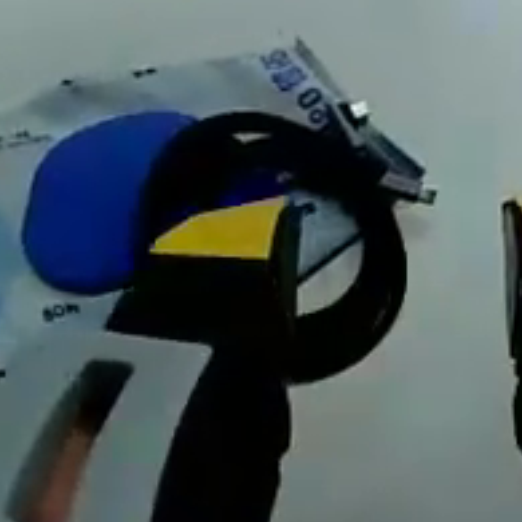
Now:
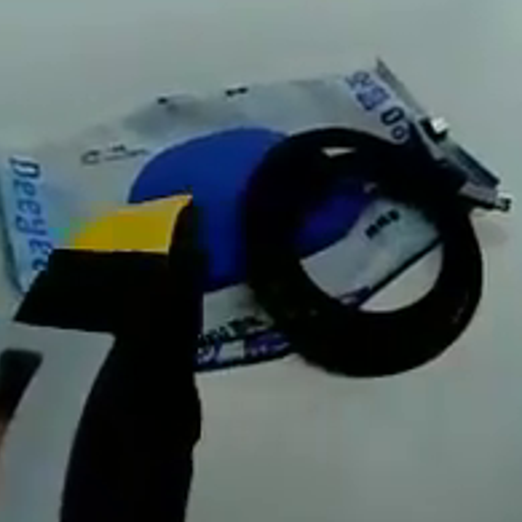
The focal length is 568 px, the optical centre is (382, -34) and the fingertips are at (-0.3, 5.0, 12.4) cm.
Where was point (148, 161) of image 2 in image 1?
[52, 147]
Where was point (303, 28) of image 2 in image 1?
[225, 3]
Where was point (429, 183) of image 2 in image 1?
[347, 173]
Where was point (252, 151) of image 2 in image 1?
[159, 135]
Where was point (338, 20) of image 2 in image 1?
out of view
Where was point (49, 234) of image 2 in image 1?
out of view
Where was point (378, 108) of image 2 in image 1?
[295, 90]
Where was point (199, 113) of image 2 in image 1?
[105, 96]
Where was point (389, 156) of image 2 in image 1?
[306, 143]
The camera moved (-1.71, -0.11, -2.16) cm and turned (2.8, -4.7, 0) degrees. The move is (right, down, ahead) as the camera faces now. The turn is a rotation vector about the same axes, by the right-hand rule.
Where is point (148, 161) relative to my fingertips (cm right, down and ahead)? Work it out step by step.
Same point in image 1: (52, 147)
Lens distortion: too large to triangulate
Depth ~ 23.1 cm
Right of the camera ~ -10.6 cm
Down from the camera ~ 8.8 cm
From the fingertips = (right, down, depth) - fingertips = (-10.6, 8.8, 23.1) - (-0.3, 5.0, 12.4) = (-10.3, 3.8, 10.7) cm
If I closed now, would that point be between the fingertips? no
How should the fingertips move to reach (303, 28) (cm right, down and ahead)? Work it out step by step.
Same point in image 1: (225, 3)
Lens distortion: too large to triangulate
Depth ~ 36.1 cm
Right of the camera = (x - centre x) * depth / focal length = (303 - 382) * 36.1 / 568 = -5.0 cm
Down from the camera = (y - centre y) * depth / focal length = (28 - (-34)) * 36.1 / 568 = 3.9 cm
From the fingertips = (right, down, depth) - fingertips = (-5.0, 3.9, 36.1) - (-0.3, 5.0, 12.4) = (-4.7, -1.1, 23.7) cm
If I closed now, would that point be between the fingertips? no
